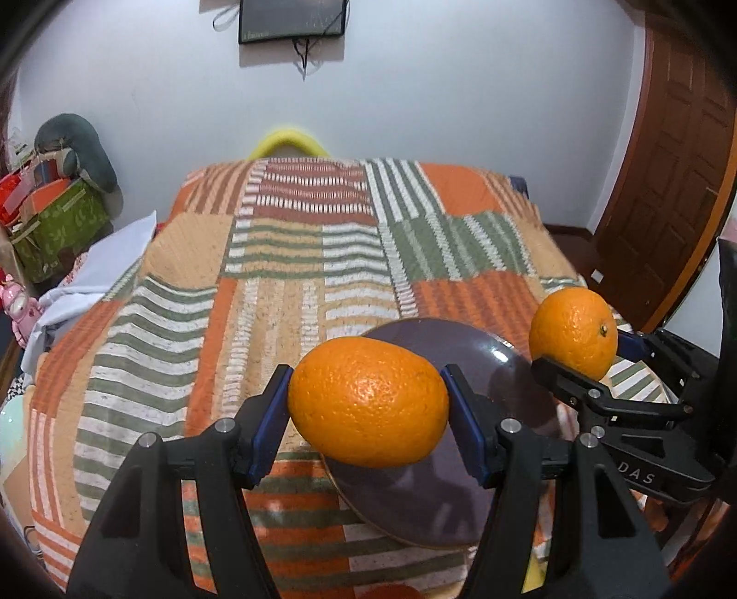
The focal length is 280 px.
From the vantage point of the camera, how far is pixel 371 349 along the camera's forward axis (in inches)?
4.07

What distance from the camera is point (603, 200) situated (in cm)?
143.3

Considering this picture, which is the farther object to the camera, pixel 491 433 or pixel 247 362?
pixel 247 362

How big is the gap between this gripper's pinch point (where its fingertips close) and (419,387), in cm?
4.2

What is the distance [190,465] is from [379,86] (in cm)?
125.0

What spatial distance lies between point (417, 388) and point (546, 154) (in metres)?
1.71

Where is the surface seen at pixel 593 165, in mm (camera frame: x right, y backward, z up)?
(1485, -1281, 875)

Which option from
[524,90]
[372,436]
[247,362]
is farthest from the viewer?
[524,90]

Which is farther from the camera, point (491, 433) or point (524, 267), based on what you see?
point (524, 267)

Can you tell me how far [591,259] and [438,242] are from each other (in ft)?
5.97

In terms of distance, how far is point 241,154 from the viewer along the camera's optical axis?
1.01 meters

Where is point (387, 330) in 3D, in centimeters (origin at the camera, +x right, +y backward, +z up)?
(1.5, -23.8, -2.8)

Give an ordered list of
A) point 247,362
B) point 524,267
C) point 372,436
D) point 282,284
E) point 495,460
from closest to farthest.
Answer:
point 495,460 < point 372,436 < point 247,362 < point 282,284 < point 524,267

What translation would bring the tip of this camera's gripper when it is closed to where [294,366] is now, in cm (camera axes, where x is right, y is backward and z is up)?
(-6.2, -9.5, -2.2)

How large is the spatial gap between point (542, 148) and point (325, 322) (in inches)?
63.14

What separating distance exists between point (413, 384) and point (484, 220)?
1.195 feet

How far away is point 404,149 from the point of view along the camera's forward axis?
114.4cm

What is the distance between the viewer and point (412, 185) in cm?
44.8

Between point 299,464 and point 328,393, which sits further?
point 299,464

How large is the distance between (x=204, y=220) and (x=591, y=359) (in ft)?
1.39

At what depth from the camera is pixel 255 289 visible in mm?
284

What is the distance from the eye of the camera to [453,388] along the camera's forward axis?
0.10 m

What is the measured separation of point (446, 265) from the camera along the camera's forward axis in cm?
33.4

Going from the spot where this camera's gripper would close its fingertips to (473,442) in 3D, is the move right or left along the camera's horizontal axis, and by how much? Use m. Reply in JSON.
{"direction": "right", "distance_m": 0.031}

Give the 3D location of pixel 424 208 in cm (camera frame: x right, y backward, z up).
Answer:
(8.2, -40.5, 13.3)

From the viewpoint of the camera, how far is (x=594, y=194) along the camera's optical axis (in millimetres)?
1457

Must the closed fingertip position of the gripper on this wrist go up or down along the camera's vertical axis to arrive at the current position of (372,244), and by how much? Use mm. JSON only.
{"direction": "up", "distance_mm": 101}
